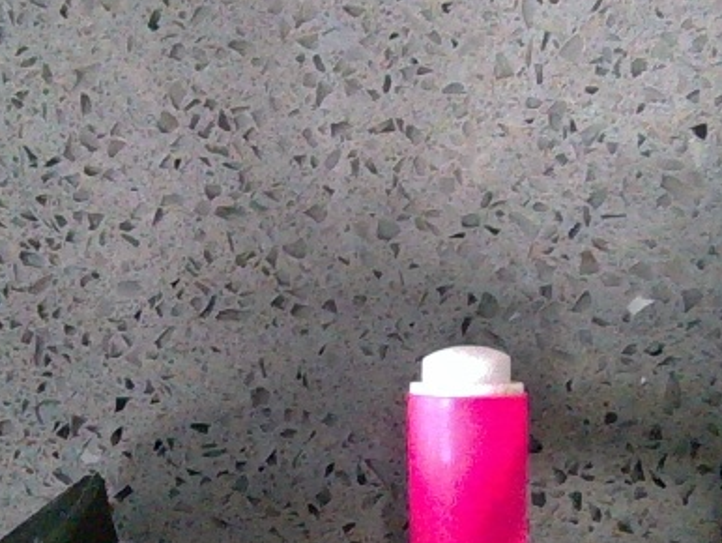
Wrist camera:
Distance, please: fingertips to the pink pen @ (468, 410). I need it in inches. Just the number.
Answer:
0.7
